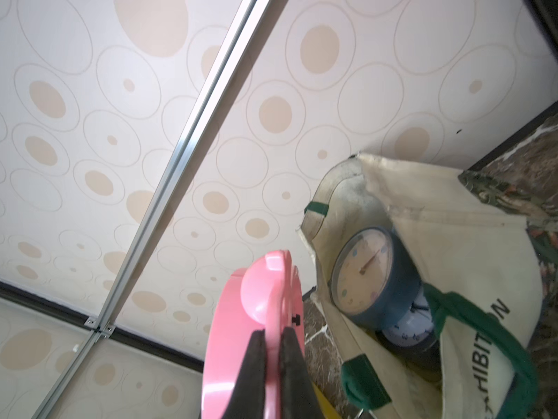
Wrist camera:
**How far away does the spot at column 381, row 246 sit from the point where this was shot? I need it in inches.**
approx. 12.1 inches

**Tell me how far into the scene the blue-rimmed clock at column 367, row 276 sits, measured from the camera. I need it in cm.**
approx. 30.5 centimeters

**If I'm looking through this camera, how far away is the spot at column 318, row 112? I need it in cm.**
approx. 40.6 centimeters

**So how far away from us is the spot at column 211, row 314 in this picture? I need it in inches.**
approx. 29.9 inches

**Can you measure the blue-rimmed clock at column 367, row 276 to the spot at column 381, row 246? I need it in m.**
approx. 0.041 meters

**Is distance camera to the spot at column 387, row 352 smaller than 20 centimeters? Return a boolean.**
false

